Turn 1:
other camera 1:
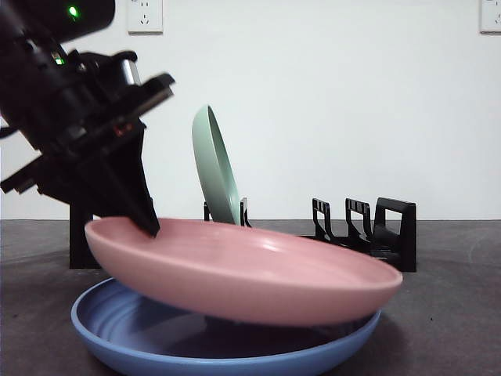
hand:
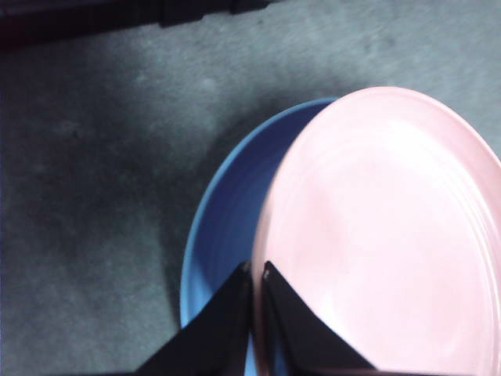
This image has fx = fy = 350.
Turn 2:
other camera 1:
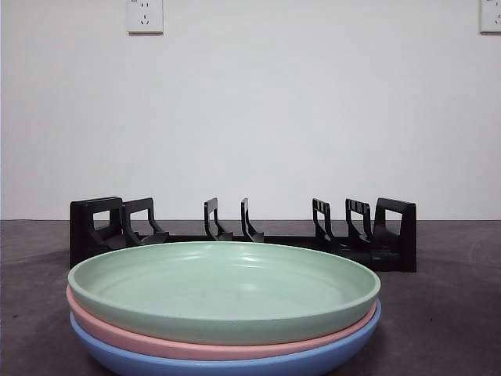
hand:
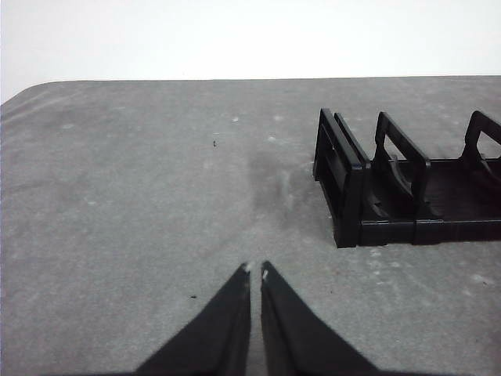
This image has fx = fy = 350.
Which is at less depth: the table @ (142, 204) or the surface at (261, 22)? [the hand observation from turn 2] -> the table @ (142, 204)
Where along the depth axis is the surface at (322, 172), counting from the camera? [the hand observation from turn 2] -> 37.8 centimetres
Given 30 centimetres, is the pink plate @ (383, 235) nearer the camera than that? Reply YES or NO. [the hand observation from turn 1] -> YES
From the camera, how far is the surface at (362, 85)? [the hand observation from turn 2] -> 67.5 centimetres
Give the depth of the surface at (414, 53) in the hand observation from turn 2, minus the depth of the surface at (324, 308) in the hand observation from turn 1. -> 56.3 centimetres
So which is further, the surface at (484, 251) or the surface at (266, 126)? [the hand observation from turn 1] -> the surface at (484, 251)
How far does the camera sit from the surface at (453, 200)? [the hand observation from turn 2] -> 34.8 centimetres
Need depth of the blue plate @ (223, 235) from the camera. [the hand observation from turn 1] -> 16.7 centimetres
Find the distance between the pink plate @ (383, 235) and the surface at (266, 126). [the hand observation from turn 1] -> 7.6 centimetres
